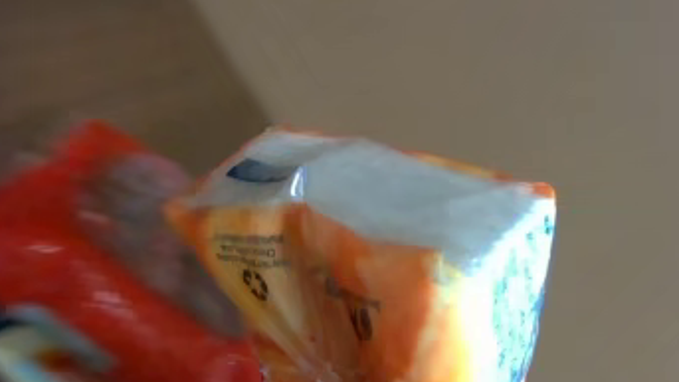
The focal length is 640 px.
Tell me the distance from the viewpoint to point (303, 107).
16.5 inches
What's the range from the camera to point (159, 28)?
14.6 inches
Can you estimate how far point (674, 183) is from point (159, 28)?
12.1 inches
